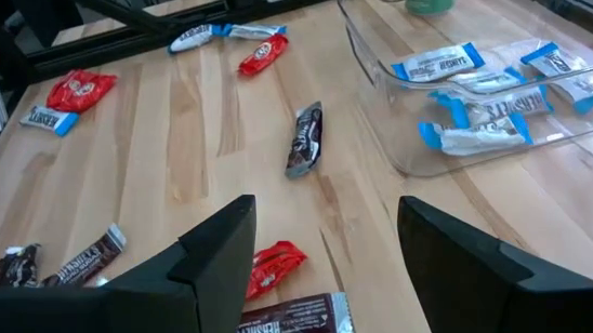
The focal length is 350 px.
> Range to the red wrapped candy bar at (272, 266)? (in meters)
Looks like 0.254 meters.
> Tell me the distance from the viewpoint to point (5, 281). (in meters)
About 0.284 meters.
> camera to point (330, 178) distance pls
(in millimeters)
Maybe 312 millimeters.
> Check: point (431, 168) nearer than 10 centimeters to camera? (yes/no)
no
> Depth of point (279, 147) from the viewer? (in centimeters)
Approximately 35.0 centimeters.
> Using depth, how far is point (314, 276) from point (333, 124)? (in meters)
I get 0.160 meters.
